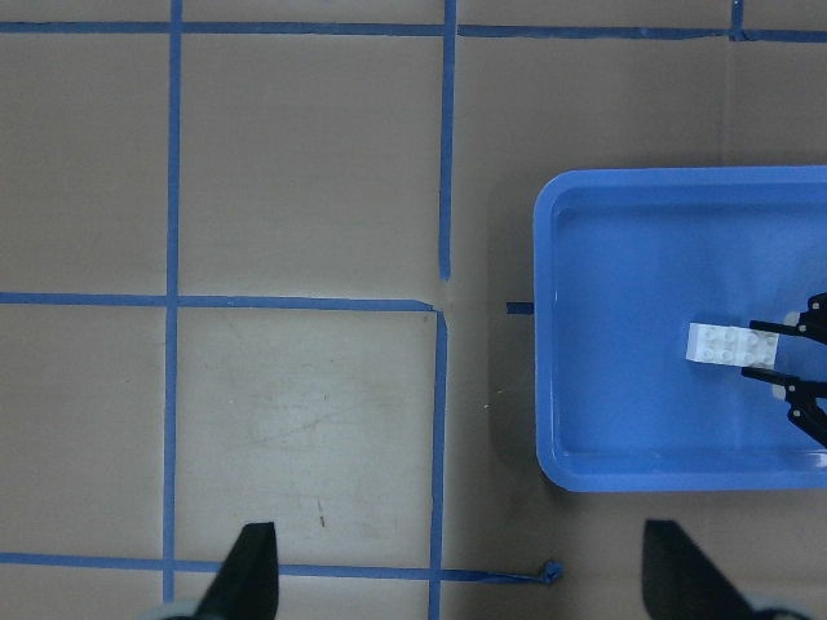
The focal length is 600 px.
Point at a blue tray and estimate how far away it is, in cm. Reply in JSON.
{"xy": [644, 252], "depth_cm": 52.4}
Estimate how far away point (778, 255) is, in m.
0.521
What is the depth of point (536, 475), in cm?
53.5
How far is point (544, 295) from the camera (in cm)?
49.8
